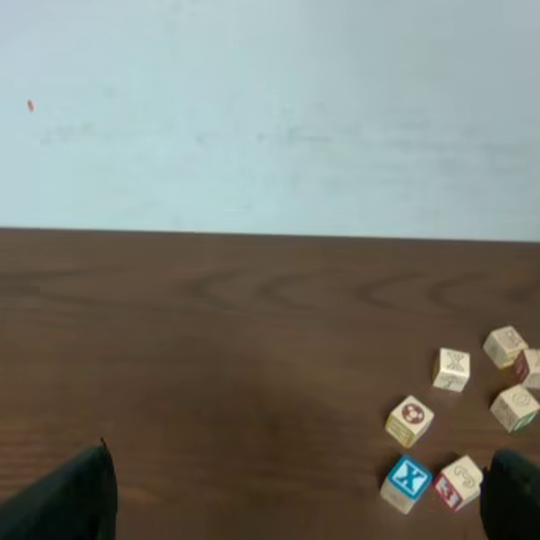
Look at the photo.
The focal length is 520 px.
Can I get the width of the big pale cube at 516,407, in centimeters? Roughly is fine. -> 4 cm
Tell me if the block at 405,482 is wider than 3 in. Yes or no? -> No
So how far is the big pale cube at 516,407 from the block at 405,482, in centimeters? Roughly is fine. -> 14 cm
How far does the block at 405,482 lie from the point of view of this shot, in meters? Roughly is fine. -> 0.44 m
